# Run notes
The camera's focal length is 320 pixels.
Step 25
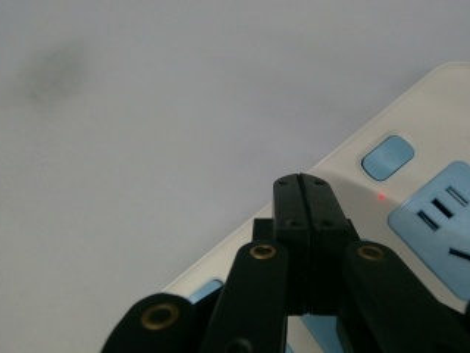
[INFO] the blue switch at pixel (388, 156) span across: 1.1cm
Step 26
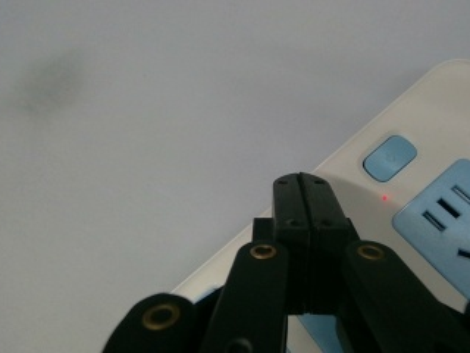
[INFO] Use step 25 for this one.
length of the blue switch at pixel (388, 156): 1.8cm
